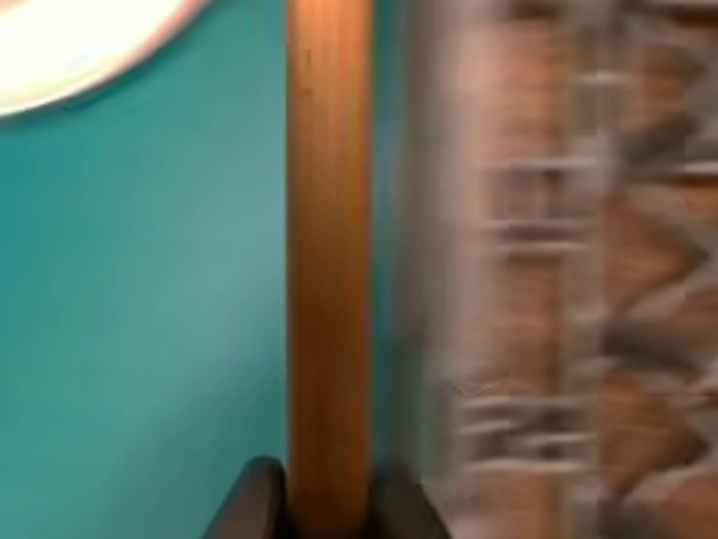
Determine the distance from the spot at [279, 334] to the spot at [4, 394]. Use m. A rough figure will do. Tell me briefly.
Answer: Estimated: 0.09 m.
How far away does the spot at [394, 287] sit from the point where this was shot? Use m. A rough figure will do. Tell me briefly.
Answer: 0.27 m from the camera.
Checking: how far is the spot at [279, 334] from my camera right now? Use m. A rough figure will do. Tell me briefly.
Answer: The depth is 0.28 m.
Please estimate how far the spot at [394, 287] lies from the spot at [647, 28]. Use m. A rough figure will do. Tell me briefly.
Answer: Roughly 0.11 m in a straight line.
